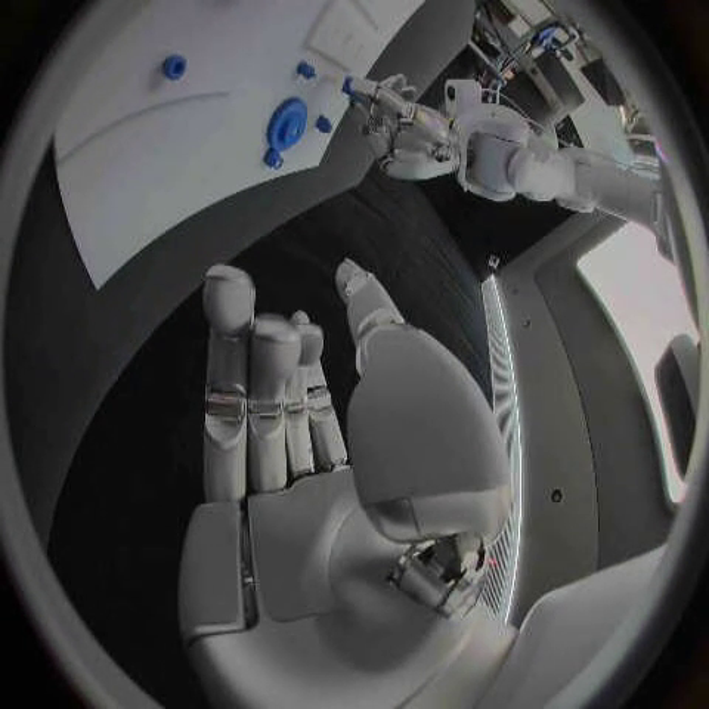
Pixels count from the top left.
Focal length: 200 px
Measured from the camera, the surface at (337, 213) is 1.10 m away.
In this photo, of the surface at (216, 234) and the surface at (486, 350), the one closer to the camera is the surface at (216, 234).
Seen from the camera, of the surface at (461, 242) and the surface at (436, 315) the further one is the surface at (461, 242).
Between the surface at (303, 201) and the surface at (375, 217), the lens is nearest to the surface at (303, 201).
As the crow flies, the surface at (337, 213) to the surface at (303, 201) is 0.79 m.
